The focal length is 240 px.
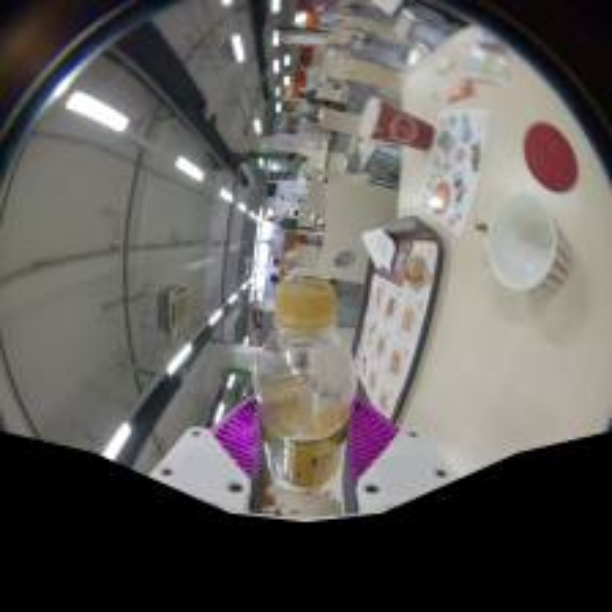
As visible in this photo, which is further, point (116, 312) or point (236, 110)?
point (236, 110)

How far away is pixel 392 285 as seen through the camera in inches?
18.11

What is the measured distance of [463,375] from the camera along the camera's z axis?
0.782 ft

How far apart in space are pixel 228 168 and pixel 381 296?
659.9 centimetres

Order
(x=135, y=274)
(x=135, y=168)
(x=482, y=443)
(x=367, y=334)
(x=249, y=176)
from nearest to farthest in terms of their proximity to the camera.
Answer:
(x=482, y=443) → (x=367, y=334) → (x=135, y=168) → (x=135, y=274) → (x=249, y=176)

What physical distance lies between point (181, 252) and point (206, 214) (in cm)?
146.2

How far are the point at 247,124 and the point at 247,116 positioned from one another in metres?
0.31

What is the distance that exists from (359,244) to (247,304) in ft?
25.13

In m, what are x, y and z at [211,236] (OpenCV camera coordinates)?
(-2.726, -1.948, 6.230)

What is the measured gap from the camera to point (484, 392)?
0.637 feet

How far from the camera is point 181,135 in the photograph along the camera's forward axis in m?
3.27

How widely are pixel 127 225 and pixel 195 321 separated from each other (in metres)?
3.52

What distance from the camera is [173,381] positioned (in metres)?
3.78

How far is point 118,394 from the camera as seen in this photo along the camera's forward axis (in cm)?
264.4

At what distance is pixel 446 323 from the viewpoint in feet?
0.95

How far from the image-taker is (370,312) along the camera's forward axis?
0.56 m

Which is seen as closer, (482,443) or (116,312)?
(482,443)

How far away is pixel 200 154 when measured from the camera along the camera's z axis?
14.228 ft

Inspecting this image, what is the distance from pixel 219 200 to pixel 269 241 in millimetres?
2009

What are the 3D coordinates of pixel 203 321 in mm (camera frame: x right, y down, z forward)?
(-2874, 450, 6168)

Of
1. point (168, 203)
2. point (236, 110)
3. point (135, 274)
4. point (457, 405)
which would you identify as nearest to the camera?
point (457, 405)

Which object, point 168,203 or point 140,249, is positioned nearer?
point 140,249

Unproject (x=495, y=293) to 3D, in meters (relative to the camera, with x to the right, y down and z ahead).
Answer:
(0.208, -0.012, 0.201)
